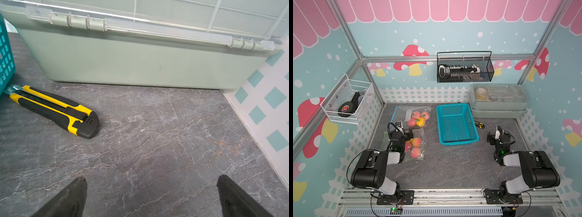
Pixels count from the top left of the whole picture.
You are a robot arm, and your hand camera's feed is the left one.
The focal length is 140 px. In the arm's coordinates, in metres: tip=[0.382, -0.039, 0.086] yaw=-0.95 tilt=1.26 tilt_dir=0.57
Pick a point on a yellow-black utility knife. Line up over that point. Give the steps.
Yellow-black utility knife: pixel (55, 109)
Spot straight below the gripper: (141, 212)
Gap right in the picture ≈ -0.134 m
Gap up in the picture ≈ 0.107 m
Picture right, in the arm's axes = (cos(yaw), sin(yaw)) = (cos(-0.95), sin(-0.95)) = (0.582, -0.813)
Picture up, in the arm's axes = (-sin(yaw), cos(yaw)) = (0.813, 0.582)
Move = gap right · picture right + gap up · picture up = -0.134 · (0.582, -0.813) + 0.107 · (0.813, 0.582) = (0.009, 0.171) m
New position = tip + move = (0.382, -0.039) + (0.009, 0.171) = (0.391, 0.132) m
Distance to move = √(0.009² + 0.171²) = 0.171 m
Lined up before moving (within 0.02 m)? 0.171 ≥ 0.02, so no
